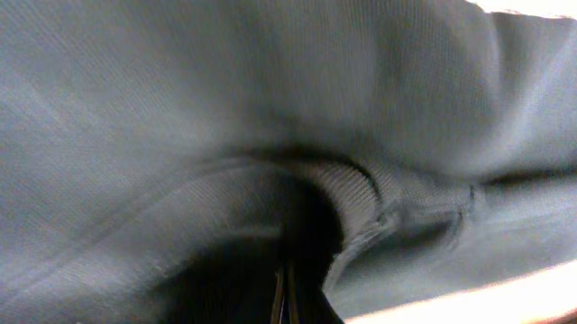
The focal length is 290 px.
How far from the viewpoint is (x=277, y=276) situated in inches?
2.97

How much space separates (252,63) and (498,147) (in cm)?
13.2

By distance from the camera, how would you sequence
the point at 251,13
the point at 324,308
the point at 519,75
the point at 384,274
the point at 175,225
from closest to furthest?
1. the point at 324,308
2. the point at 251,13
3. the point at 175,225
4. the point at 519,75
5. the point at 384,274

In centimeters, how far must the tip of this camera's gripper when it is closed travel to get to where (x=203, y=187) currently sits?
4.0

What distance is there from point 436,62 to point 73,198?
0.136 meters

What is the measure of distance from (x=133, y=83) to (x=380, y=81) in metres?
0.083

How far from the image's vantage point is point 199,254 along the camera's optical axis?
0.382 ft

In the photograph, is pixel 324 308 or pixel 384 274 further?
pixel 384 274

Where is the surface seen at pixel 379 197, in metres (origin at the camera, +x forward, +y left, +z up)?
(0.139, -0.043, -0.017)

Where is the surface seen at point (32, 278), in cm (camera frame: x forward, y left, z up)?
(9.9, 8.7, -4.0)

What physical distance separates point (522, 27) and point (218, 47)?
0.122 m

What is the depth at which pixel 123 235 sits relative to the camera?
0.338 ft

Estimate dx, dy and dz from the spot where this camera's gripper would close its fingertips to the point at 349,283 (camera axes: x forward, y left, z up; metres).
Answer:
(0.072, -0.035, -0.035)

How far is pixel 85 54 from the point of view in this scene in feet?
0.248

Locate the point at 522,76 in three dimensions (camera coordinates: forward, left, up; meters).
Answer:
(0.130, -0.105, 0.039)

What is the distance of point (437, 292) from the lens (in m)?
0.212

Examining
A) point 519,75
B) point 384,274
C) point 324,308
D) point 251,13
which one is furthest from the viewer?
point 384,274

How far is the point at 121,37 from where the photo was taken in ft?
0.250

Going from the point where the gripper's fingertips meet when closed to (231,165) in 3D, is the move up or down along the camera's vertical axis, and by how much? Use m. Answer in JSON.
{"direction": "up", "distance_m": 0.033}

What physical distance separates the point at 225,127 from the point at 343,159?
2.04 inches

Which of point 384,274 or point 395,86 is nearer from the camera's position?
point 395,86

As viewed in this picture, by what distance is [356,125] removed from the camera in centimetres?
11.6

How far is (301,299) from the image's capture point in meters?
0.064

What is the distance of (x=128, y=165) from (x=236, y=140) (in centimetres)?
3.5

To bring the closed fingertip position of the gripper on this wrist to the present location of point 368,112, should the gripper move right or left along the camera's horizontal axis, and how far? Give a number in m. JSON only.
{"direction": "right", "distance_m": 0.032}

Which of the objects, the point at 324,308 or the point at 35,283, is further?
the point at 35,283

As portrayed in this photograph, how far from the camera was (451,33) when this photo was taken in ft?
0.352
